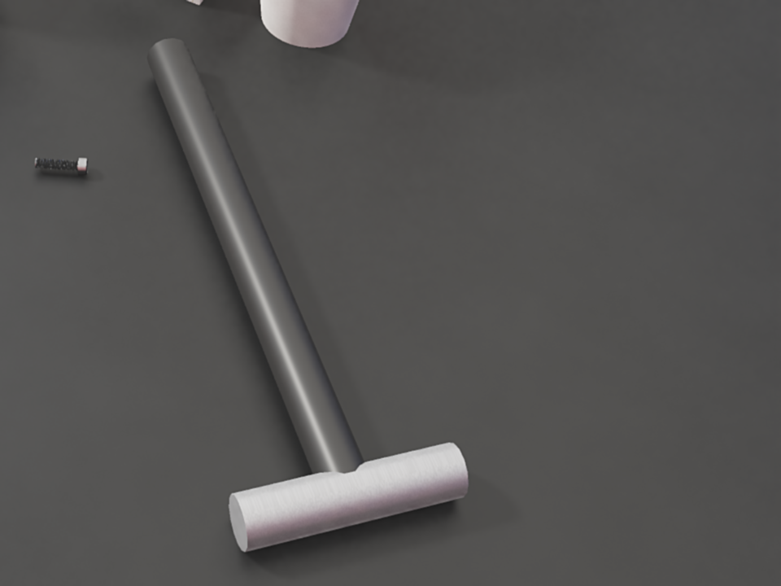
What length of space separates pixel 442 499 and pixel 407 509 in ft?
0.058

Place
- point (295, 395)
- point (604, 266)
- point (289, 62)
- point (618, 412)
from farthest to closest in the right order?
point (289, 62)
point (604, 266)
point (618, 412)
point (295, 395)

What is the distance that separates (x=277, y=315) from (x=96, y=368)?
93 millimetres

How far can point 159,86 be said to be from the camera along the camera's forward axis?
2.826 ft

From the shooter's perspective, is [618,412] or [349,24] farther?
[349,24]

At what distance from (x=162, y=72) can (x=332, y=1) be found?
111 millimetres

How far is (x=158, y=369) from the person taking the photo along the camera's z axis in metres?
0.753

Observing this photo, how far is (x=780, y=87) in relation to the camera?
3.201 ft

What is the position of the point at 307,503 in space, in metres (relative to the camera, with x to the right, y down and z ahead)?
(-0.038, 0.096, 0.687)

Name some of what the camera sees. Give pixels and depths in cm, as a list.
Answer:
- hammer [290,353]: 74.1 cm

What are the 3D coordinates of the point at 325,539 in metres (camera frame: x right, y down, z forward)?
(-0.031, 0.115, 0.706)

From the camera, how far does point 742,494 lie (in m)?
0.762

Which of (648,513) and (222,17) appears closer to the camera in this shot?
(648,513)

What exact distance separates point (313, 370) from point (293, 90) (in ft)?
0.747

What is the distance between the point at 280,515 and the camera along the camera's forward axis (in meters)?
0.682

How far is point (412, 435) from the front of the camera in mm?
752

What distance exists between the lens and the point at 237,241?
78.5 cm

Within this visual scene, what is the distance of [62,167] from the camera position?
2.698 ft
